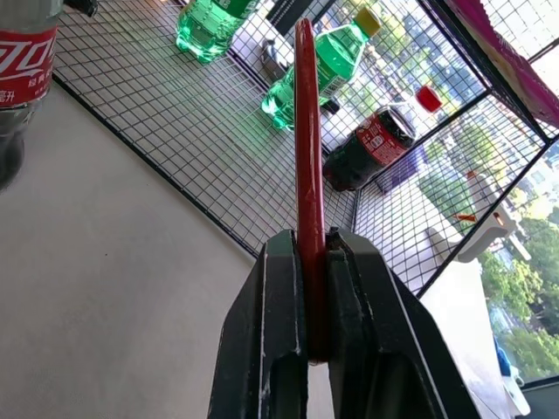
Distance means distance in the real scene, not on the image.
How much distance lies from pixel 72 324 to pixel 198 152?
17.5 centimetres

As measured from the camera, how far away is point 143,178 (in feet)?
0.799

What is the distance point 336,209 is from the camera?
16.28 inches

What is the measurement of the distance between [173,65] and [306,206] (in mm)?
325

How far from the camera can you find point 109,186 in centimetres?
21.9

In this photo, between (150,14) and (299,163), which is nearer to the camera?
(299,163)

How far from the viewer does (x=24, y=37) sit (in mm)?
124

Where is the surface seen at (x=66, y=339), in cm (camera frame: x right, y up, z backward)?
(-9.5, -6.0, -15.6)

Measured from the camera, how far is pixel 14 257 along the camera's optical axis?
6.29 inches

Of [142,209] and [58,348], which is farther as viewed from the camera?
[142,209]

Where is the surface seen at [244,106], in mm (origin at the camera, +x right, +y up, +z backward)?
(-36, 118, -402)

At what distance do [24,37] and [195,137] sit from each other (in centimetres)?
18.5

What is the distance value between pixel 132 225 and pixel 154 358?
8.1 centimetres

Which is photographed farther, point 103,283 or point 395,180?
point 395,180

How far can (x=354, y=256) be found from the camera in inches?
3.03

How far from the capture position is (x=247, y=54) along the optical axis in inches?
18.97

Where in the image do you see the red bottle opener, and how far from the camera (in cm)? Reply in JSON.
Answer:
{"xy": [307, 166], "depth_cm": 8.8}

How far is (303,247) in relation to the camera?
0.082 m
